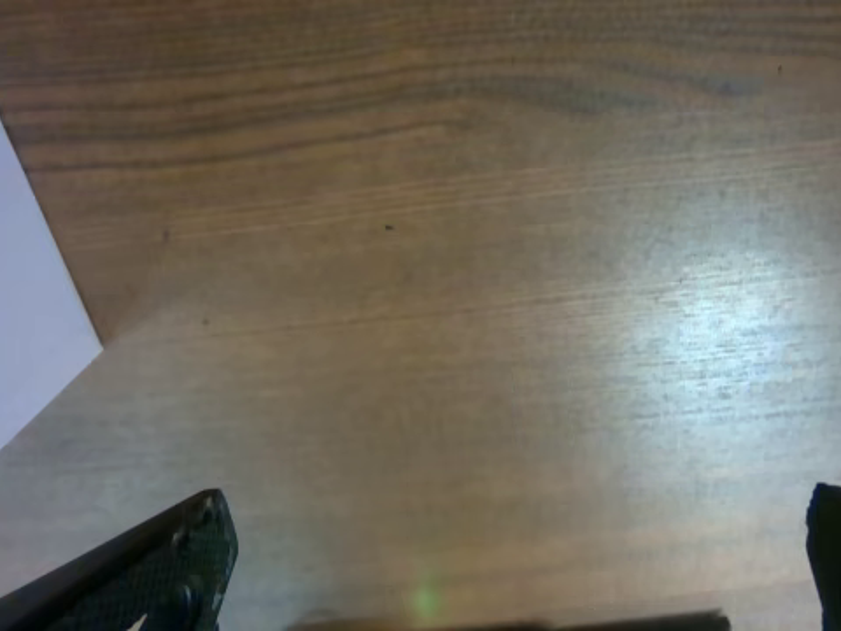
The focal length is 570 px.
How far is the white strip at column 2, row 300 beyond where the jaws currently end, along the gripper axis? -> 10.1 cm
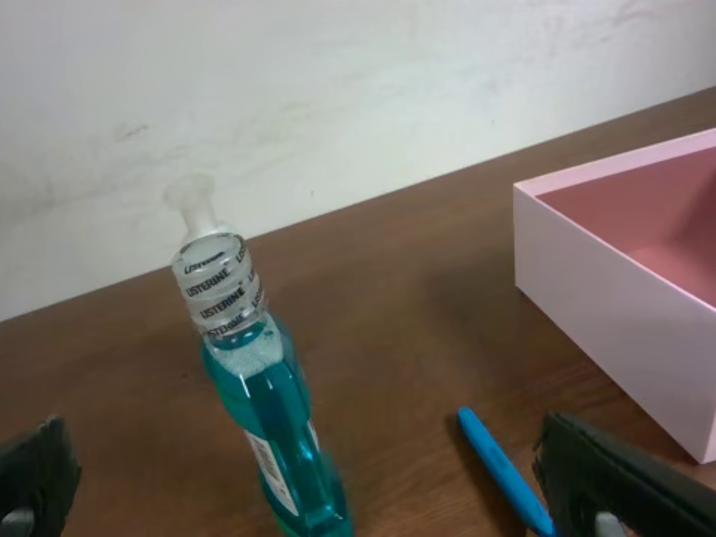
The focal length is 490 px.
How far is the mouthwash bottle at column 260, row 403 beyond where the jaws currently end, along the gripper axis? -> 7.8 cm
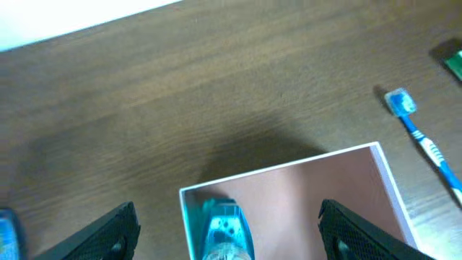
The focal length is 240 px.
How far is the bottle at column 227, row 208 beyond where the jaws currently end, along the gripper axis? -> 6.0 cm
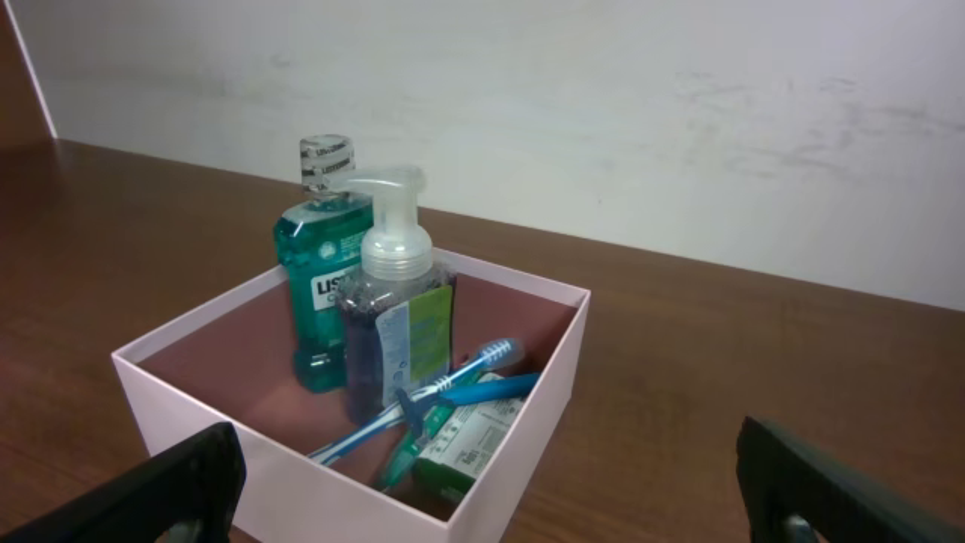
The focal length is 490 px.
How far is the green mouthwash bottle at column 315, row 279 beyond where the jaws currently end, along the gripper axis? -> 20.6 cm
